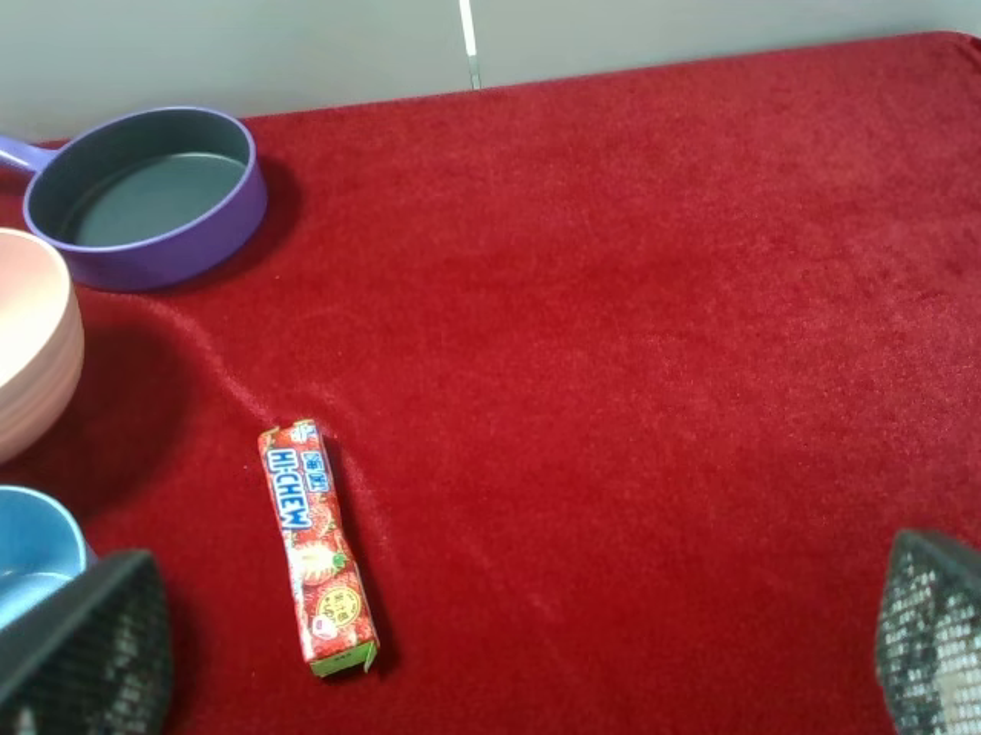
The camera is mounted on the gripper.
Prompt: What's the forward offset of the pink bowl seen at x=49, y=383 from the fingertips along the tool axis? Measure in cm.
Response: ~32.8 cm

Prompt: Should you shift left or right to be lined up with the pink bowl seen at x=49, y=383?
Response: left

